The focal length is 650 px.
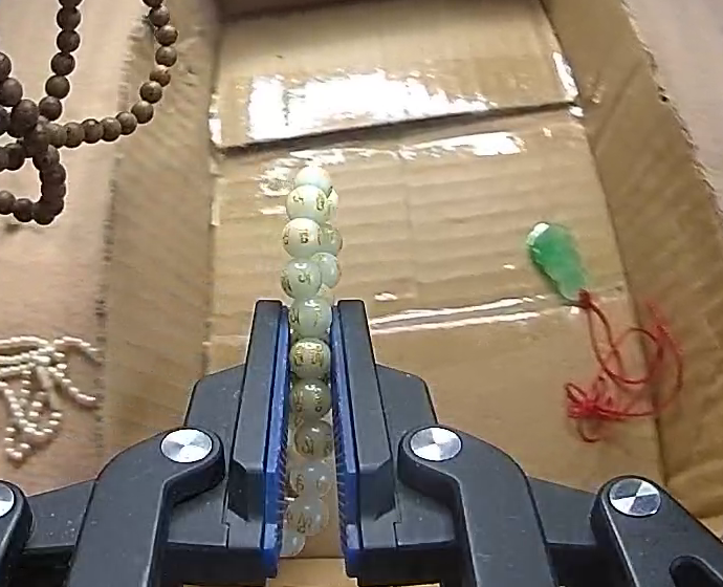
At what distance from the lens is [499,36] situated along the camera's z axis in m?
0.27

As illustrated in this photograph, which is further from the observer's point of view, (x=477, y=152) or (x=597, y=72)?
(x=477, y=152)

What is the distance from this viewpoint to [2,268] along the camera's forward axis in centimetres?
25.9

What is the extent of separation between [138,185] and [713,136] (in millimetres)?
235

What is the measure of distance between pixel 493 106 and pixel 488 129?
0.033 ft

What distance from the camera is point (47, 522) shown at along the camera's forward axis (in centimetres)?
7.2

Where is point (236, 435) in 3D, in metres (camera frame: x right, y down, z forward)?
(-0.017, 0.020, 0.088)

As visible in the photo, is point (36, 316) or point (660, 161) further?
point (36, 316)

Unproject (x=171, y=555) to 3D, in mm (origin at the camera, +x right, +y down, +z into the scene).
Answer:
(-22, 33, 73)

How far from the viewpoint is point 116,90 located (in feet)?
0.94

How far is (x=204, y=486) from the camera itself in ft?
0.27

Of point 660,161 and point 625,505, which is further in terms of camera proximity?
point 660,161

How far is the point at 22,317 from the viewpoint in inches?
9.79

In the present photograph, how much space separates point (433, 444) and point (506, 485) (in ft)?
0.04

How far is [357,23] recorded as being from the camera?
279mm

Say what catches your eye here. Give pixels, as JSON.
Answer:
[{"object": "red cord", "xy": [625, 403]}, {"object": "pale green bead bracelet", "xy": [312, 239]}, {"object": "white pearl strand", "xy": [35, 381]}]

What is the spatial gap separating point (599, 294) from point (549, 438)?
5.5 cm

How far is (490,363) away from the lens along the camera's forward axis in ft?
0.72
